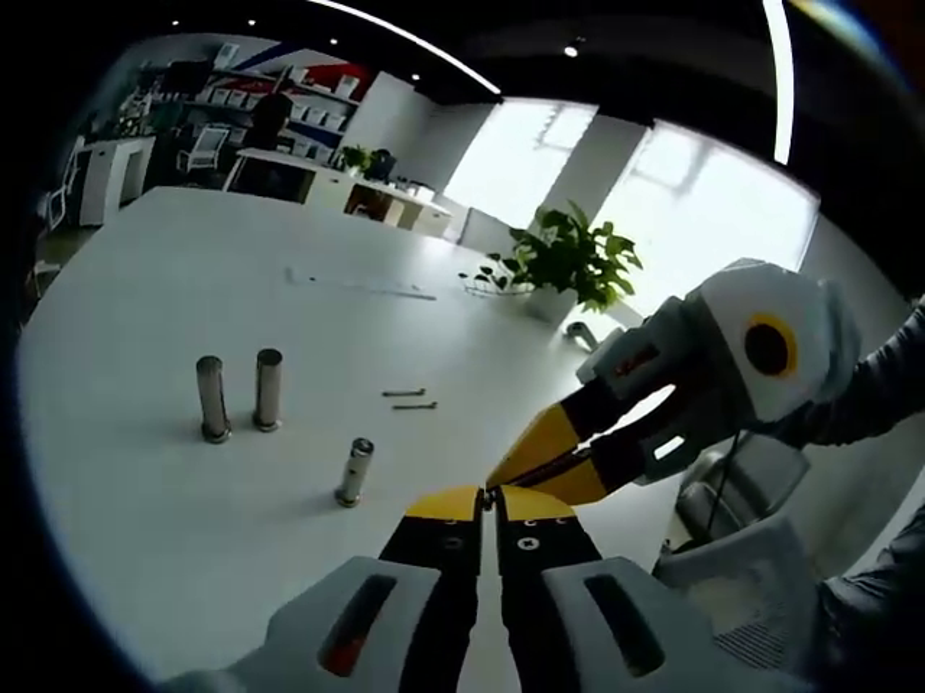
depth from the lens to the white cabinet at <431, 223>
Looks like 311.0 cm.

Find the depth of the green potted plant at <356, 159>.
The camera is 253.6 cm from the green potted plant at <356, 159>.

